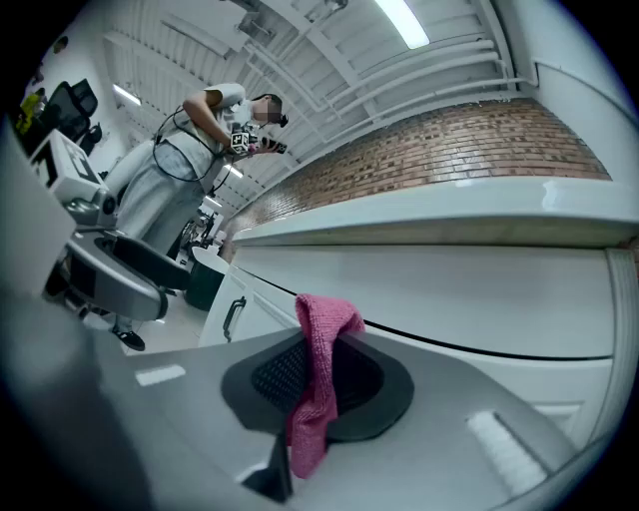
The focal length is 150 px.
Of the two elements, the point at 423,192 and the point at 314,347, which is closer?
the point at 314,347

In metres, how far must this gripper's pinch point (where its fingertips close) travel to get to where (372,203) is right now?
0.141

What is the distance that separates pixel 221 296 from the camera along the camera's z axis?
541 mm

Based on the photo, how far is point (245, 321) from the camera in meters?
0.317

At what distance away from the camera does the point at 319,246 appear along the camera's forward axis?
0.254 metres

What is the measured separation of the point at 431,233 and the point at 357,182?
3.833 feet

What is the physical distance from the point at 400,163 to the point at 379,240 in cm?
107.4

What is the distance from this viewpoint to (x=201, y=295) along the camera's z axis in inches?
62.92

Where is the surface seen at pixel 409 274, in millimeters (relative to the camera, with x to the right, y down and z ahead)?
(89, 22, 138)

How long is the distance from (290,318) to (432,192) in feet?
0.797

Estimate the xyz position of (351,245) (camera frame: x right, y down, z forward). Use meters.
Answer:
(0.043, -0.011, 0.208)

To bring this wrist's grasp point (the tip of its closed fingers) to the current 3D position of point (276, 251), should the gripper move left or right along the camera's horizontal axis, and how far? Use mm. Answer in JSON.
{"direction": "left", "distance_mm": 103}

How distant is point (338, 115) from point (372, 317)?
226.8 cm

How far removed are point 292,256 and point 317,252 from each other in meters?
0.070

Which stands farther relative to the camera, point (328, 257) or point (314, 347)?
point (328, 257)

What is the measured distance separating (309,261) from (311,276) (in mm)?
31

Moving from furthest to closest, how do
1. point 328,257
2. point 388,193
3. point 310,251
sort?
point 310,251, point 328,257, point 388,193

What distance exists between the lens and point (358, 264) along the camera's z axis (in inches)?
7.27

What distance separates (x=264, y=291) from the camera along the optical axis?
0.313 meters

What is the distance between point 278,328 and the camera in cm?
23.3

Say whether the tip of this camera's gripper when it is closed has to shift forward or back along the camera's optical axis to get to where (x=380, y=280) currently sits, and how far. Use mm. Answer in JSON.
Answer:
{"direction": "forward", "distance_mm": 50}

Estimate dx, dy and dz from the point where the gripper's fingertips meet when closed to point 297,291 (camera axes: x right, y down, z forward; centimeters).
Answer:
(-3.2, 1.1, 13.3)

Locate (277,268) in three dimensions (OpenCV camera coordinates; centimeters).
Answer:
(-9.6, 3.5, 32.0)

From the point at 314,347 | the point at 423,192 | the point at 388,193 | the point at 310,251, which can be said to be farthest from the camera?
the point at 310,251

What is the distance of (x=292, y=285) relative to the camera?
0.257 meters

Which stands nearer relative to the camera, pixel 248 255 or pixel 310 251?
pixel 310 251

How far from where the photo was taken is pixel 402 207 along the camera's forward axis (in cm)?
13.4
